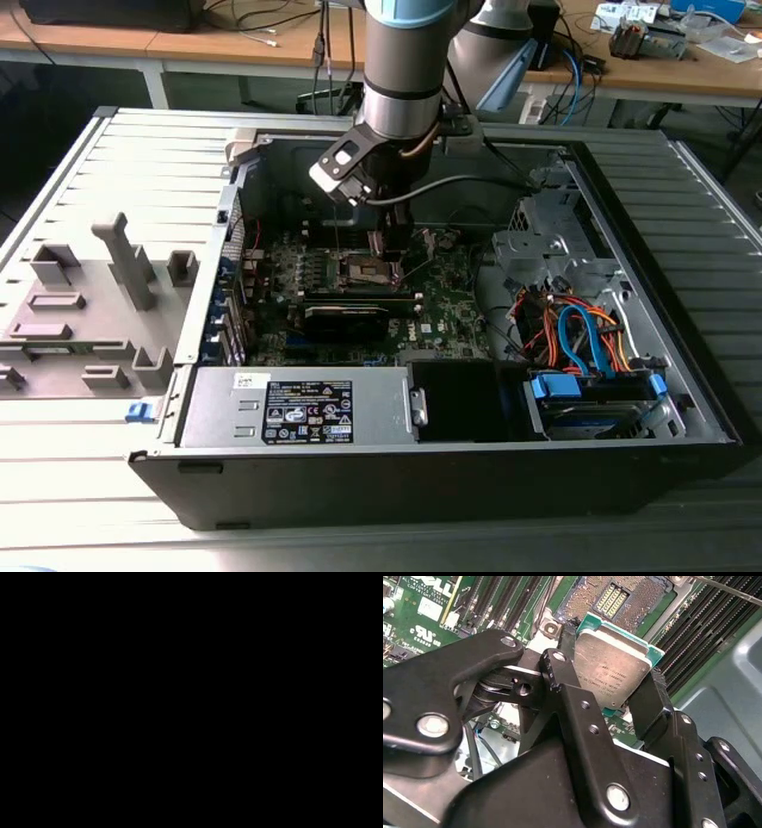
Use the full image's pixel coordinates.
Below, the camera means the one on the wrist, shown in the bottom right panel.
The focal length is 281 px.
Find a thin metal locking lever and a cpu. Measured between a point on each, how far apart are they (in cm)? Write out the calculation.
Thin metal locking lever: pixel (739, 594), depth ≈ 12.6 cm
Cpu: pixel (612, 672), depth ≈ 14.2 cm
Difference across the image ≈ 6.6 cm
Depth difference = 14.2 - 12.6 = 1.6 cm
Straight-line distance = √(difference across the image² + depth difference²) = √(6.6² + 1.6²) = 6.8 cm
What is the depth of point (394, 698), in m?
0.063
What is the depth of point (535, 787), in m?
0.064
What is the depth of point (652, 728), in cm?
12.3
